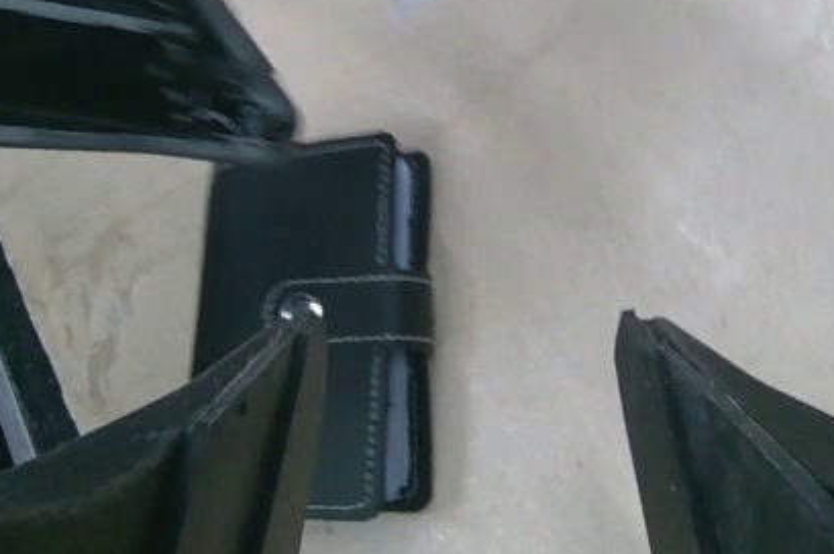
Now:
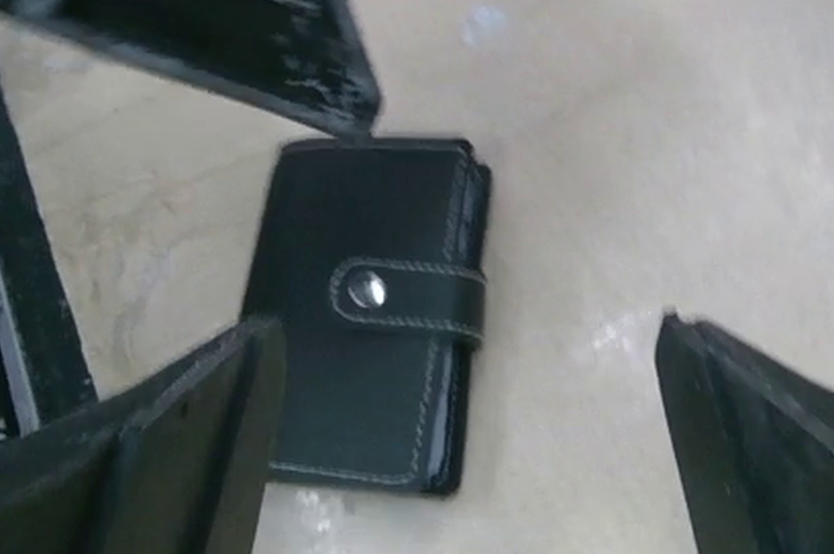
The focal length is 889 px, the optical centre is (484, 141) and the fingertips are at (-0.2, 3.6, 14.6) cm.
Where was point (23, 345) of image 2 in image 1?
[18, 394]
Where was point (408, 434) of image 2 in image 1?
[359, 457]
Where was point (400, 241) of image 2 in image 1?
[341, 248]
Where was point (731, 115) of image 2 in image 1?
[672, 58]
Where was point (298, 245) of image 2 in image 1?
[245, 265]
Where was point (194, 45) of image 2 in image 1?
[46, 103]
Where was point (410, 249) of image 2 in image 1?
[346, 259]
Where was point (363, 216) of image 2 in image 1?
[304, 225]
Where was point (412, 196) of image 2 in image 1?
[345, 200]
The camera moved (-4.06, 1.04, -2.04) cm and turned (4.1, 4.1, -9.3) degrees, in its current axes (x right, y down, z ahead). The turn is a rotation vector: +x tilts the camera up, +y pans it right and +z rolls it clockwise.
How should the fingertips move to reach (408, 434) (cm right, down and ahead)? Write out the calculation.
Same point in image 1: (359, 457)
Lens distortion: small
Without the rotation = (359, 457) rotated by (-4.1, -4.1, 9.3) degrees = (232, 505)
Shift in x = 232 - 408 = -176 px
Pixels from centre = 232 - 484 = -252 px
Depth = (focal length * move right - pixels from centre * move ahead) / shift = (889 * (-4.06) - (-252) * (-2.04)) / (-176) = (-3609.34 - 514.08) / (-176) = -4123.42 / (-176) = 23.4 cm
Right of the camera = (x - centre x) * depth / focal length = (408 - 484) * 23.4 / 889 = -2.0 cm
Down from the camera = (y - centre y) * depth / focal length = (434 - 141) * 23.4 / 889 = 7.7 cm
Offset = (right, down, depth) - fingertips = (-2.0, 7.7, 23.4) - (-0.2, 3.6, 14.6) = (-1.8, 4.1, 8.8) cm
Between the fingers? no
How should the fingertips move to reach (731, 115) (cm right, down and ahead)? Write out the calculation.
Same point in image 1: (672, 58)
Lens distortion: small
Without the rotation = (672, 58) rotated by (-4.1, -4.1, 9.3) degrees = (612, 148)
Shift in x = 612 - 731 = -119 px
Pixels from centre = 612 - 484 = 128 px
Depth = (focal length * move right - pixels from centre * move ahead) / shift = (889 * (-4.06) - 128 * (-2.04)) / (-119) = (-3609.34 - (-261.12)) / (-119) = -3348.22 / (-119) = 28.1 cm
Right of the camera = (x - centre x) * depth / focal length = (731 - 484) * 28.1 / 889 = 7.8 cm
Down from the camera = (y - centre y) * depth / focal length = (115 - 141) * 28.1 / 889 = -0.8 cm
Offset = (right, down, depth) - fingertips = (7.8, -0.8, 28.1) - (-0.2, 3.6, 14.6) = (8.0, -4.4, 13.5) cm
Between the fingers? no
